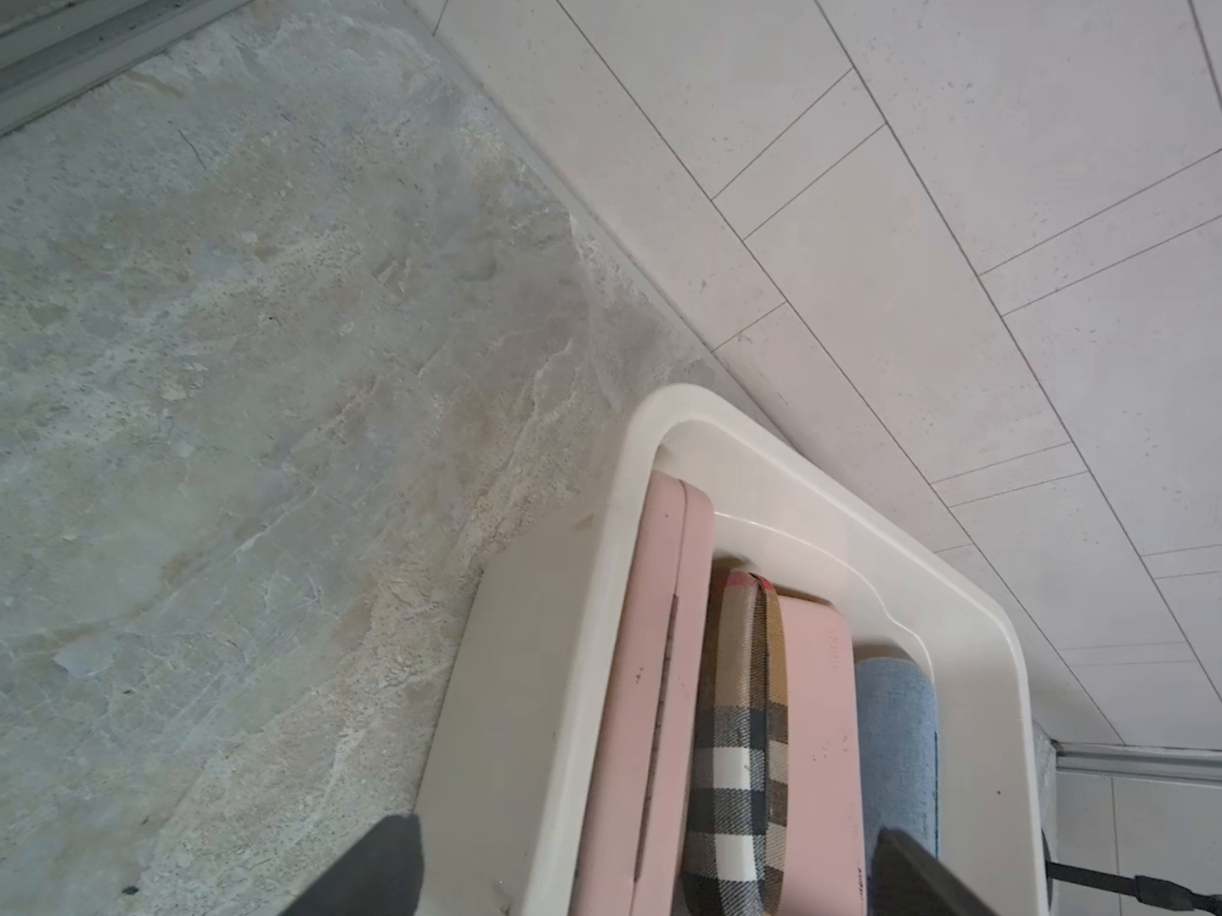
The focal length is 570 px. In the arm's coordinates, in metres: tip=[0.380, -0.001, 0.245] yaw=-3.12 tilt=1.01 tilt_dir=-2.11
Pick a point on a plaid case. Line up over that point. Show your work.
Plaid case: pixel (734, 850)
Going straight down, the gripper lands at: (329, 761)
Error right in the image ≈ 0.131 m
Error up in the image ≈ -0.033 m
Image right, in the arm's axes = (cos(yaw), sin(yaw)) = (cos(-3.12), sin(-3.12)) = (-1.000, -0.022)
Image up, in the arm's axes = (-sin(yaw), cos(yaw)) = (0.022, -1.000)
Move = error right × image right + error up × image up = 0.131 × (-1.000, -0.022) + (-0.033) × (0.022, -1.000) = (-0.132, 0.030) m
New position = tip + move = (0.380, -0.001) + (-0.132, 0.030) = (0.248, 0.029) m
Distance to move = √((-0.132)² + 0.030²) = 0.135 m
Lined up before moving (within 0.02 m)? 0.135 ≥ 0.02, so no
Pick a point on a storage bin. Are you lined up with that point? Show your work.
Storage bin: pixel (926, 626)
Going straight down, the gripper lands at: (329, 761)
Error right in the image ≈ 0.286 m
Error up in the image ≈ 0.064 m
Image right, in the arm's axes = (cos(yaw), sin(yaw)) = (cos(-3.12), sin(-3.12)) = (-1.000, -0.022)
Image up, in the arm's axes = (-sin(yaw), cos(yaw)) = (0.022, -1.000)
Move = error right × image right + error up × image up = 0.286 × (-1.000, -0.022) + 0.064 × (0.022, -1.000) = (-0.285, -0.070) m
New position = tip + move = (0.380, -0.001) + (-0.285, -0.070) = (0.095, -0.071) m
Distance to move = √((-0.285)² + (-0.070)²) = 0.293 m
Lined up (within 0.02 m)? 0.293 ≥ 0.02, so no
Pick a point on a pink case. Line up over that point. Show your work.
Pink case: pixel (819, 913)
Going straight down, the gripper lands at: (329, 761)
Error right in the image ≈ 0.176 m
Error up in the image ≈ -0.061 m
Image right, in the arm's axes = (cos(yaw), sin(yaw)) = (cos(-3.12), sin(-3.12)) = (-1.000, -0.022)
Image up, in the arm's axes = (-sin(yaw), cos(yaw)) = (0.022, -1.000)
Move = error right × image right + error up × image up = 0.176 × (-1.000, -0.022) + (-0.061) × (0.022, -1.000) = (-0.177, 0.057) m
New position = tip + move = (0.380, -0.001) + (-0.177, 0.057) = (0.203, 0.056) m
Distance to move = √((-0.177)² + 0.057²) = 0.186 m
Lined up before moving (within 0.02 m)? 0.186 ≥ 0.02, so no
